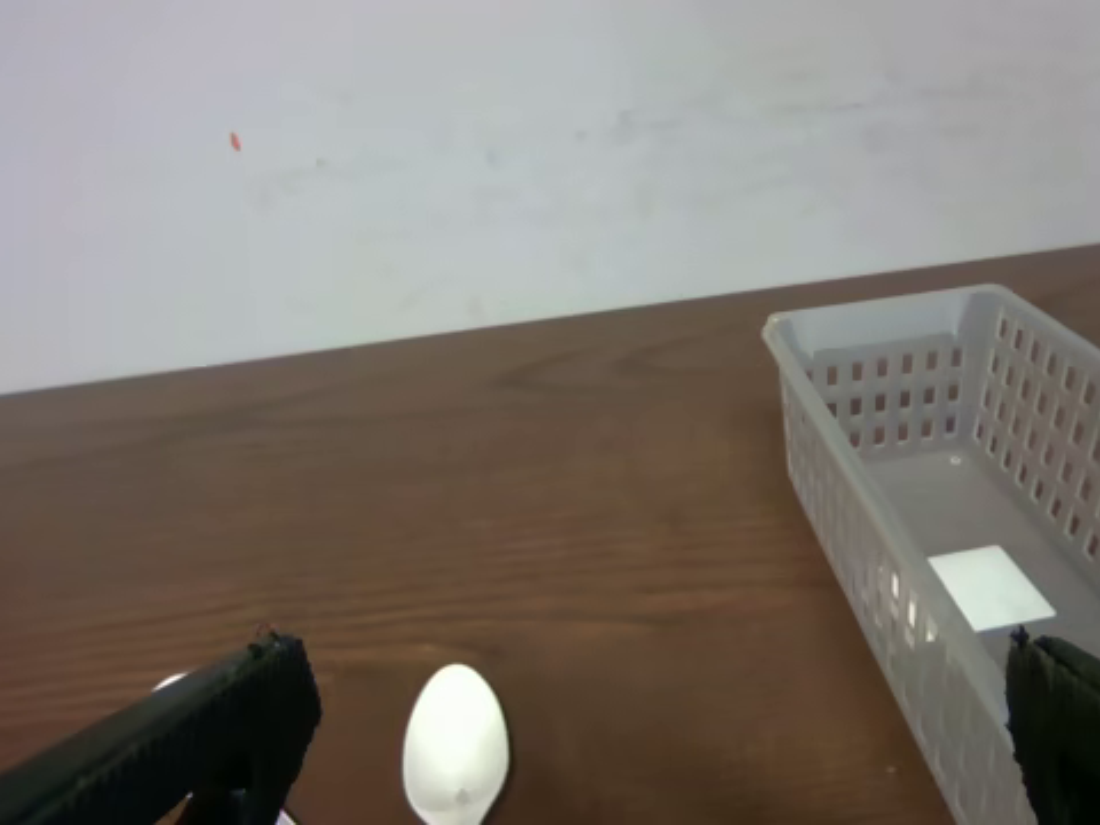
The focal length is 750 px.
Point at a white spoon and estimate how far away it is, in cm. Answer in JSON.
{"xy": [454, 745], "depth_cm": 27.9}
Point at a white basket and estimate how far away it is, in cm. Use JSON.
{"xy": [979, 436], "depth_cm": 40.9}
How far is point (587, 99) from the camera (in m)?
0.529
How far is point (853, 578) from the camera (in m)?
0.306
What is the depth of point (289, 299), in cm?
57.9
